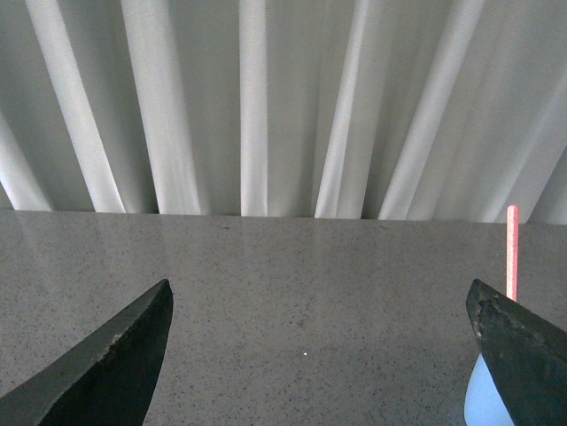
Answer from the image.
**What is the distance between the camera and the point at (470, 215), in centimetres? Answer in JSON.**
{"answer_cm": 67.8}

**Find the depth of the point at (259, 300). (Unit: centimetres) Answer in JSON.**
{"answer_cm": 48.0}

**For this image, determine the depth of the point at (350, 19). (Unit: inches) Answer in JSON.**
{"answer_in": 19.0}

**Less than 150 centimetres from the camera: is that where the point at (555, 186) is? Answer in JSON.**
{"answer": true}

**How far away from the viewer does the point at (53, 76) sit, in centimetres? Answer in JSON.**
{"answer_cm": 51.3}

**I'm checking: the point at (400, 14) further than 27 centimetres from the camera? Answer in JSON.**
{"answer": true}

